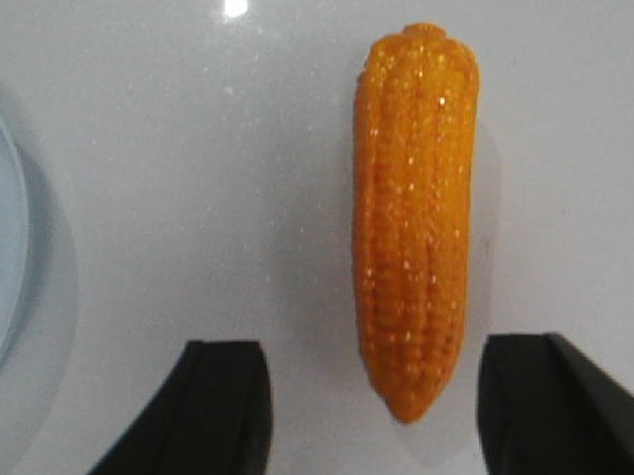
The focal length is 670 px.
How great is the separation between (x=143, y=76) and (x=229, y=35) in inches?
1.60

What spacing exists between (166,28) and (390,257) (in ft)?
0.499

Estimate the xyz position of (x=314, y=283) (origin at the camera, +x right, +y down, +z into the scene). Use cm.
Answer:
(-0.1, 1.8, 26.7)

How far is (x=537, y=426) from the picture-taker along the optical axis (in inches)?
3.52

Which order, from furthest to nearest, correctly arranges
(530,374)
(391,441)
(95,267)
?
(95,267) > (391,441) > (530,374)

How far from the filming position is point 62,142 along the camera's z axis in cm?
28.9

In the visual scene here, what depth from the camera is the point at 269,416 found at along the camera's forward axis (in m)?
0.111

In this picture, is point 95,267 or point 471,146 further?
point 95,267

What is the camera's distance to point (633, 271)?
255 millimetres

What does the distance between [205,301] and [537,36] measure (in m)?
0.175

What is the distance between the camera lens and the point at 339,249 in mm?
269

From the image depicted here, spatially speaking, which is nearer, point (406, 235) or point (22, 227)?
point (406, 235)

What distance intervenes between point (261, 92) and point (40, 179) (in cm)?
9.7

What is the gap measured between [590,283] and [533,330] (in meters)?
0.029

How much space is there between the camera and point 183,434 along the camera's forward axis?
0.289ft

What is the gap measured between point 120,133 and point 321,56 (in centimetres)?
9.1

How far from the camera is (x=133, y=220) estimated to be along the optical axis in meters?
0.280

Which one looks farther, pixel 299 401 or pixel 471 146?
pixel 299 401

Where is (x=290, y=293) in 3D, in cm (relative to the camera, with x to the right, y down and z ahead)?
(-1.0, 2.2, 26.7)

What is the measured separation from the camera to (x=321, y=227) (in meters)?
0.271

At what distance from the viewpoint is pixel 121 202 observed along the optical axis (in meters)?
0.282

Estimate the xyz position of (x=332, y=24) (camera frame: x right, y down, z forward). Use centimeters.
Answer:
(0.7, -9.2, 28.8)

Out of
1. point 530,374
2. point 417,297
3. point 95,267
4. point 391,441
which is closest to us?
point 530,374
